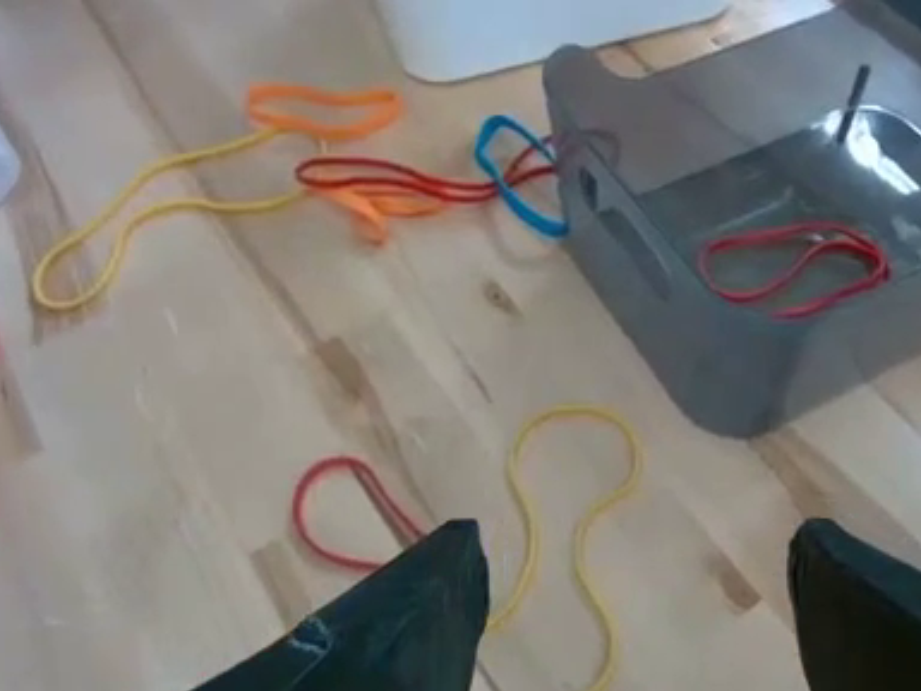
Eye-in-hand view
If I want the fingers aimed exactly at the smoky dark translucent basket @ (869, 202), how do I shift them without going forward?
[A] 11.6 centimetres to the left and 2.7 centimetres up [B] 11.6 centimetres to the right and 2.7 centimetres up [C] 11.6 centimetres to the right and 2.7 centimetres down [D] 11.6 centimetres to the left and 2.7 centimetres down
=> [B]
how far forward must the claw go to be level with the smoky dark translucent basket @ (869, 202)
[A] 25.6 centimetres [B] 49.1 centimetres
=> [A]
